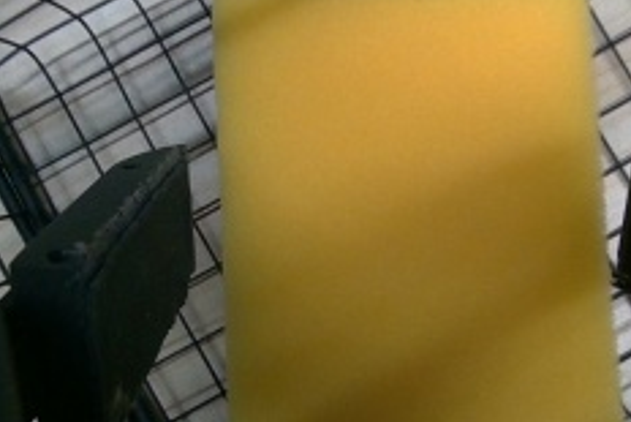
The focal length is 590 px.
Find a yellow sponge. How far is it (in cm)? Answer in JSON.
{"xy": [422, 355], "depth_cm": 10.0}
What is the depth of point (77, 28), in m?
0.138
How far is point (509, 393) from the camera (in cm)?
10.0
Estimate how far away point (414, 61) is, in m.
0.104
